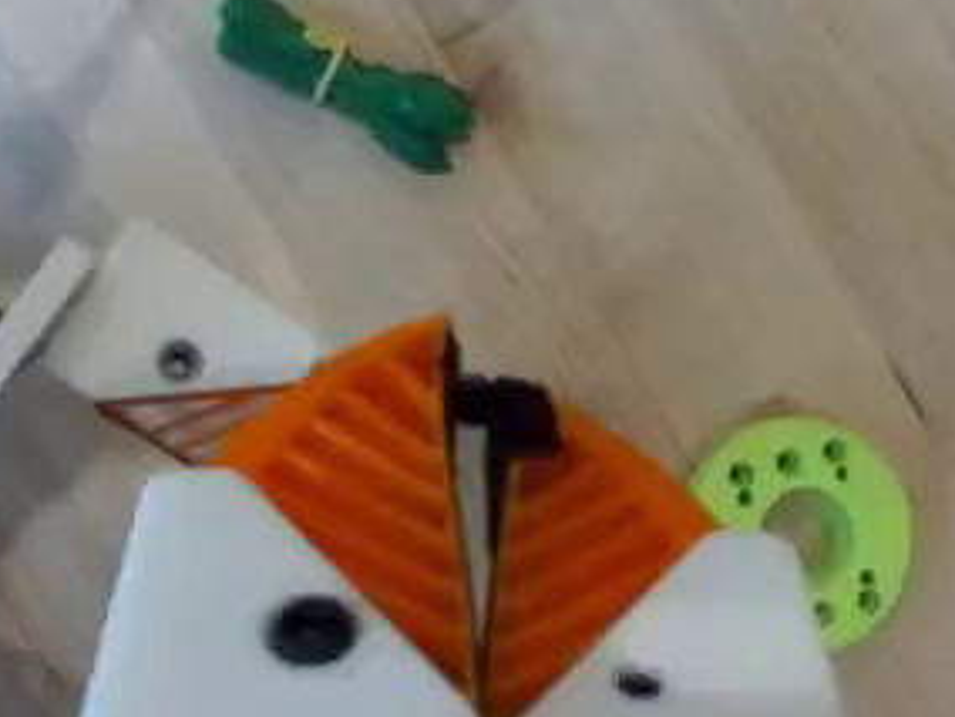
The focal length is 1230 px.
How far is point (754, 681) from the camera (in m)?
0.143
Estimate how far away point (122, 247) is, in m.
0.274
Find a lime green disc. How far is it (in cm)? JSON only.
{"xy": [828, 520], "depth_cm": 47.3}
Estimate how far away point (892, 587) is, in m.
0.464
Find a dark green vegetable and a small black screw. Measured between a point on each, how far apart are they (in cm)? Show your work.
Dark green vegetable: at (344, 69), depth ≈ 44.0 cm
Small black screw: at (512, 422), depth ≈ 18.1 cm
Offset across the image ≈ 11.5 cm
Depth offset = 44.0 − 18.1 = 25.9 cm
Straight-line distance = √(offset across the image² + depth offset²) = √(11.5² + 25.9²) = 28.3 cm
